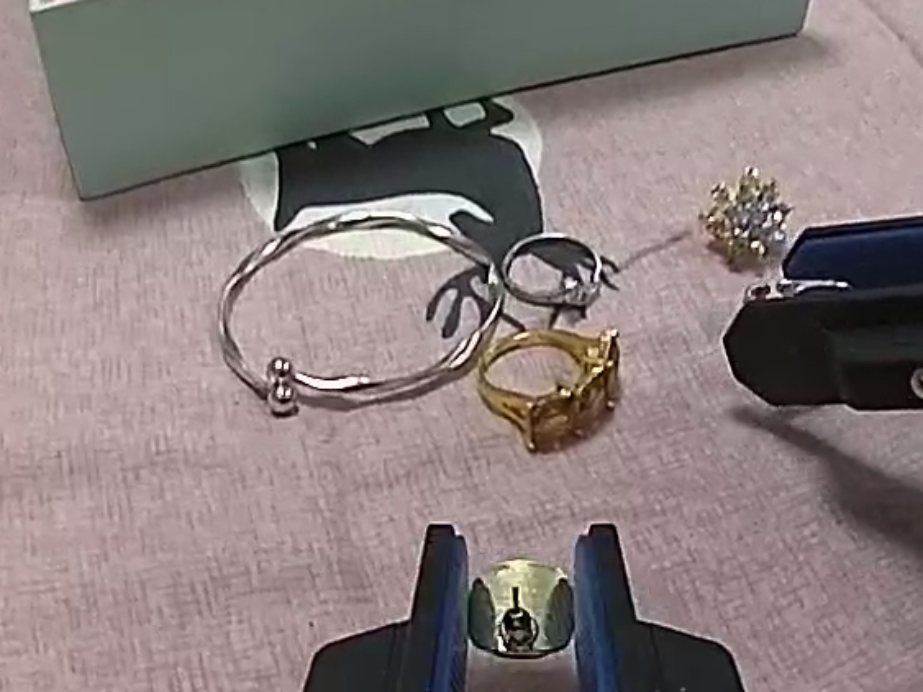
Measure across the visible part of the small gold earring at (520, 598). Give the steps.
True size ~ 1.3 cm
Opposite edges: (520, 558), (520, 660)
Apparent size = 660 - 558 = 102 px
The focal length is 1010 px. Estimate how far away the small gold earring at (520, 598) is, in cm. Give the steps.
Distance from the camera = focal length * true size / apparent size = 1010 * 1.3 / 102 = 12.9 cm
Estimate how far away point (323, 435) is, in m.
0.162
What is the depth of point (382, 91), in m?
0.224
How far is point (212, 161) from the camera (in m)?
0.216
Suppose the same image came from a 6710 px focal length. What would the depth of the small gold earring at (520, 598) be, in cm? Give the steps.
Distance from the camera = focal length * true size / apparent size = 6710 * 1.3 / 102 = 85.5 cm
